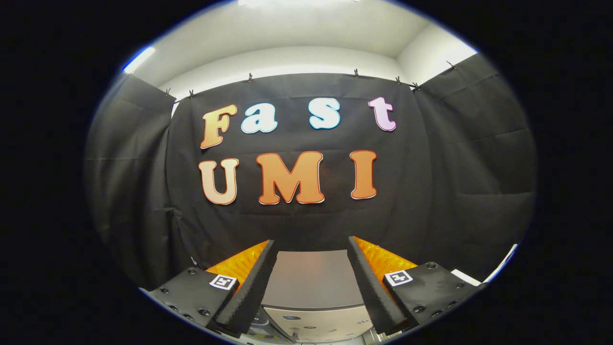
Q1. Estimate the real-world distance between pixel (307,224) and pixel (305,215). Use a full sentence.
A1. Going straight from pixel (307,224) to pixel (305,215) covers 63 millimeters.

Q2. Estimate the real-world distance between pixel (187,177) and pixel (314,246). Use a full sentence.
A2. Going straight from pixel (187,177) to pixel (314,246) covers 1023 millimeters.

Q3. Estimate the real-world distance between pixel (228,107) and pixel (311,88). Use a full sentence.
A3. Going straight from pixel (228,107) to pixel (311,88) covers 579 millimeters.

